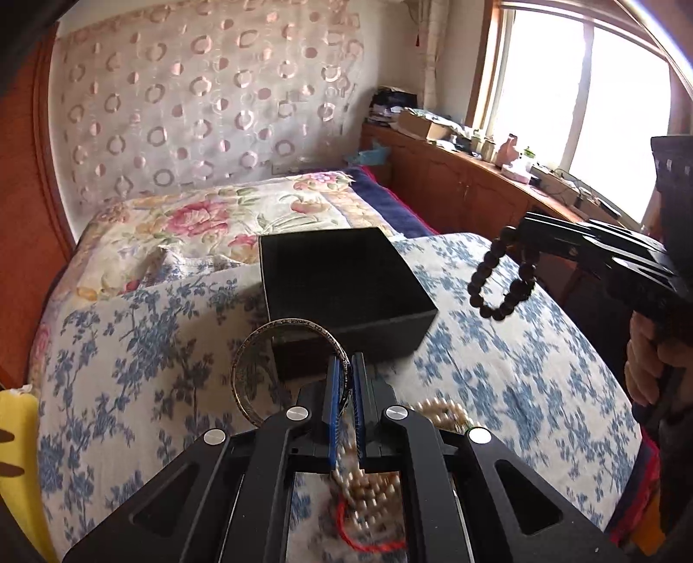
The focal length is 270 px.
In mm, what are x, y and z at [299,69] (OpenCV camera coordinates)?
(-323, -1580, 1349)

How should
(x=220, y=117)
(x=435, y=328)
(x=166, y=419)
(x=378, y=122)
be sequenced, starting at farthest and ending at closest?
(x=378, y=122)
(x=220, y=117)
(x=435, y=328)
(x=166, y=419)

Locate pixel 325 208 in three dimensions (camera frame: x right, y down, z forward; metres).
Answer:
(-0.085, -0.350, 1.042)

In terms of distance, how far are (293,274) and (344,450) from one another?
0.172 m

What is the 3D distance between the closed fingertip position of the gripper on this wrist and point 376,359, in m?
0.093

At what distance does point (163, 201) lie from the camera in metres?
0.968

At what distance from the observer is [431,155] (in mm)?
1433

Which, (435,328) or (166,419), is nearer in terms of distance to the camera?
(166,419)

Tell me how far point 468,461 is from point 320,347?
0.427 ft

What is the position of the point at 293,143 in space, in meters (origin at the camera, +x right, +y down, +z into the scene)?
(-0.399, -1.137, 1.746)

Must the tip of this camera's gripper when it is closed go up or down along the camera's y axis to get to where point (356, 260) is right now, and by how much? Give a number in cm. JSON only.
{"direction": "up", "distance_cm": 7.2}

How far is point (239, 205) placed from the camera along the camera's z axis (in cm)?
100.2

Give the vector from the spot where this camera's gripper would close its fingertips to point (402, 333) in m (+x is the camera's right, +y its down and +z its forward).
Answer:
(0.043, -0.005, 0.069)

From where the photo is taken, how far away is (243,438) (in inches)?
2.75

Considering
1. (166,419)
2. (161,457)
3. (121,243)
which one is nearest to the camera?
(161,457)

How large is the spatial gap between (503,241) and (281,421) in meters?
0.162

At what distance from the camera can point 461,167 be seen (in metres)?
1.276

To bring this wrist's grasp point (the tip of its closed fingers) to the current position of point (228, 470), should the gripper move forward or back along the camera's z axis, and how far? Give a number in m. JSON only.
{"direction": "back", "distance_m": 0.074}

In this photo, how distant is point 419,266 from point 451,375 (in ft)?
0.521

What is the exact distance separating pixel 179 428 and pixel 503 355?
307 mm

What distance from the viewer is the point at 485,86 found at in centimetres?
125.2

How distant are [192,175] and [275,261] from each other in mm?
1841

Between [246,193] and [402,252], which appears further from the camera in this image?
[246,193]

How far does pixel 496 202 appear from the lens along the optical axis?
3.805ft

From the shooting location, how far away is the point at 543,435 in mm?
174

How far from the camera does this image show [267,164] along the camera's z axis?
1791 mm
